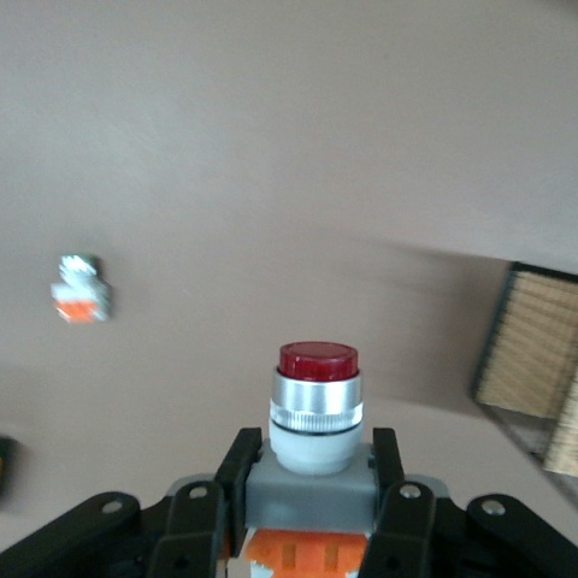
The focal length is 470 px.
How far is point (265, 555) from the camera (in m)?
0.131
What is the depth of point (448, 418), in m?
0.530
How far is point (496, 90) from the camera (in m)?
0.474
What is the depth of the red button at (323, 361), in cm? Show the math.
Actual size ≈ 2.3 cm
Edges: (279, 361), (357, 361)
Size in pixels = 357 − 279 = 78 px
Distance from the camera = focal length × actual size ÷ size in pixels = 470 × 2.3 ÷ 78 = 13.9 cm
